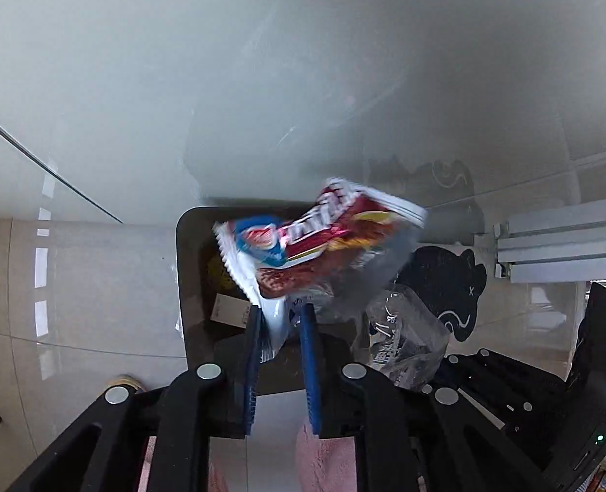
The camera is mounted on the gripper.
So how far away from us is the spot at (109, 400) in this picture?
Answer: 6.1 cm
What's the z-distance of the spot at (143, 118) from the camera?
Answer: 12.8 cm
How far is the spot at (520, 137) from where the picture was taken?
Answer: 13.0 cm
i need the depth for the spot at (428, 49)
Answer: 7.9 cm
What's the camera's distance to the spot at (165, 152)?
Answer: 17.6 cm
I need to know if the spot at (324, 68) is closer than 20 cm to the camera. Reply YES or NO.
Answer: YES
